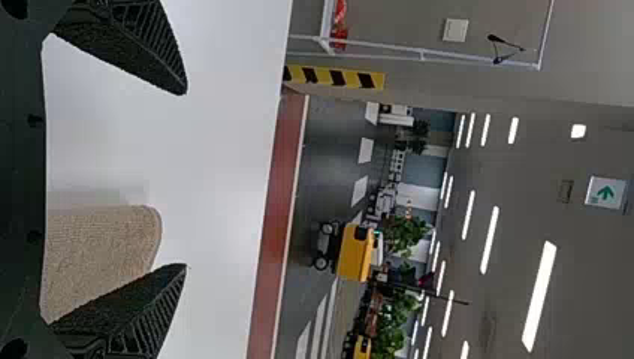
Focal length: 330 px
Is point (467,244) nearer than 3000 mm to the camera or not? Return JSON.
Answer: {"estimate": false}
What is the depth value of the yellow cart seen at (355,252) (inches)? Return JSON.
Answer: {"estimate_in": 170.1}
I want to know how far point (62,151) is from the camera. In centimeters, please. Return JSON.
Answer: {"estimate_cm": 23.7}
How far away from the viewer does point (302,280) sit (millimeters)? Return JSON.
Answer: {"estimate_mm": 4328}
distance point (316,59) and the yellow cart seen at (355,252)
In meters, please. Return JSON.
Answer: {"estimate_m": 2.882}
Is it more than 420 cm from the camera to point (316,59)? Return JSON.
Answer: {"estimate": false}
